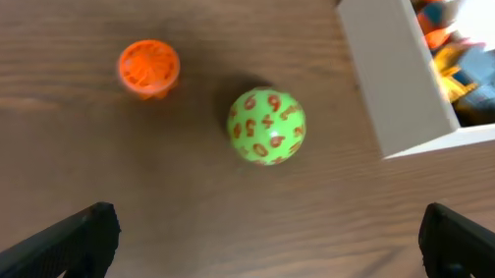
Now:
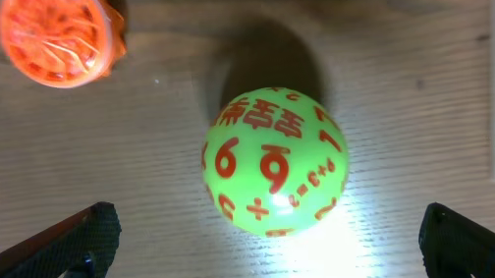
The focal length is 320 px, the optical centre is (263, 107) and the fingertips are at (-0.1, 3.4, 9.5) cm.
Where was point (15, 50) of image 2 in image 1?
[124, 71]
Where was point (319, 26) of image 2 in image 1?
[279, 78]
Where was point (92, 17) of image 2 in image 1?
[172, 57]
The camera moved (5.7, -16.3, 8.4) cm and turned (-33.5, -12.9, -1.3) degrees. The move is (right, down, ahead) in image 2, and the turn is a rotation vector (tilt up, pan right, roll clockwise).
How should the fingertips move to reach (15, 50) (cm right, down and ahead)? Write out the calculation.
Match in image 1: (124, 71)
Lens distortion: small
Corrected for the turn = (124, 71) rotated by (33.5, 12.9, 1.3) degrees = (182, -151)
Parallax in y = -151 − 50 = -201 px
Pixels from centre = -151 − 107 = -258 px
Depth = (focal length × move down − pixels from centre × move ahead) ÷ parallax = (320 × (-16.3) − (-258) × 8.4) ÷ (-201) = (-5216 − (-2167.2)) ÷ (-201) = -3048.8 ÷ (-201) = 15.2 cm
Right of the camera ≈ -12.0 cm
Down from the camera ≈ -2.8 cm
From the fingertips = (right, down, depth) − fingertips = (-12.0, -2.8, 15.2) − (-0.1, 3.4, 9.5) = (-11.9, -6.2, 5.7) cm
Between the fingers? no
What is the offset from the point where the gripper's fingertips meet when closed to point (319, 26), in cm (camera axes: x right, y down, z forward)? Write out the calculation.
Match in image 1: (279, 78)
Lens distortion: small
Corrected for the turn = (279, 78) rotated by (33.5, 12.9, 1.3) degrees = (375, -156)
Parallax in y = -156 − 26 = -182 px
Pixels from centre = -156 − 107 = -263 px
Depth = (focal length × move down − pixels from centre × move ahead) ÷ parallax = (320 × (-16.3) − (-263) × 8.4) ÷ (-182) = (-5216 − (-2209.2)) ÷ (-182) = -3006.8 ÷ (-182) = 16.5 cm
Right of the camera = (x − centre x) × depth ÷ focal length = (319 − 263) × 16.5 ÷ 320 = 2.9 cm
Down from the camera = (y − centre y) × depth ÷ focal length = (26 − 107) × 16.5 ÷ 320 = -4.2 cm
From the fingertips = (right, down, depth) − fingertips = (2.9, -4.2, 16.5) − (-0.1, 3.4, 9.5) = (3.0, -7.6, 7.0) cm
Between the fingers? no
